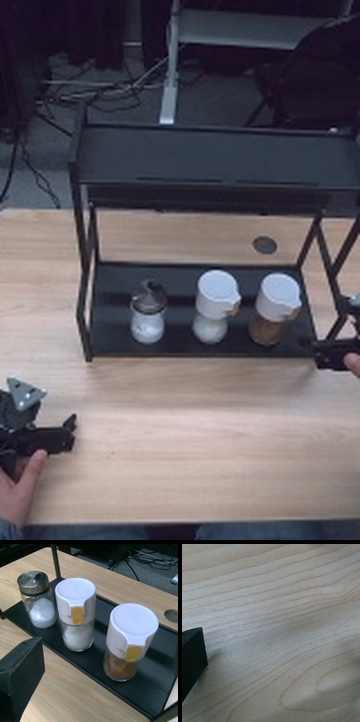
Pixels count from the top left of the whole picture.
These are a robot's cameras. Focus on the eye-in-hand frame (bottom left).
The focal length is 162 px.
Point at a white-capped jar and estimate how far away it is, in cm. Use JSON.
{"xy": [75, 614], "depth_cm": 22.0}
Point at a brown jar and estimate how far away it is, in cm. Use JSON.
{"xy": [129, 642], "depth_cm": 18.0}
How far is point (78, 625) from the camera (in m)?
0.250
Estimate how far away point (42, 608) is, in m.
0.316
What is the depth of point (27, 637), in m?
0.356
